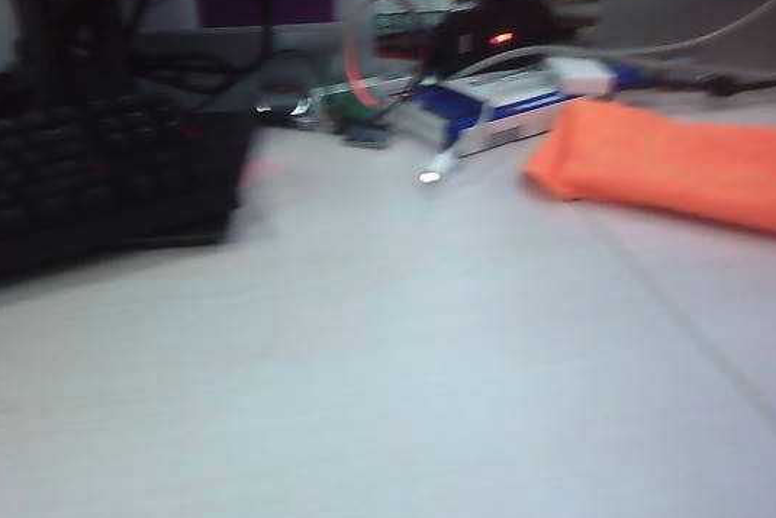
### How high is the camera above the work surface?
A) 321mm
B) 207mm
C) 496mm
B)

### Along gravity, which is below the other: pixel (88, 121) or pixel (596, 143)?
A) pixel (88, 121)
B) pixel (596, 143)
B)

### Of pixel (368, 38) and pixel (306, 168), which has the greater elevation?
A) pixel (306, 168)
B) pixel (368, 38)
B)

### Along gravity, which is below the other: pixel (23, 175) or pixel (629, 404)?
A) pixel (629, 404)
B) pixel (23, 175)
A)

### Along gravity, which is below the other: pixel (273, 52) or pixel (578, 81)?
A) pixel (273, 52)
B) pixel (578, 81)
B)

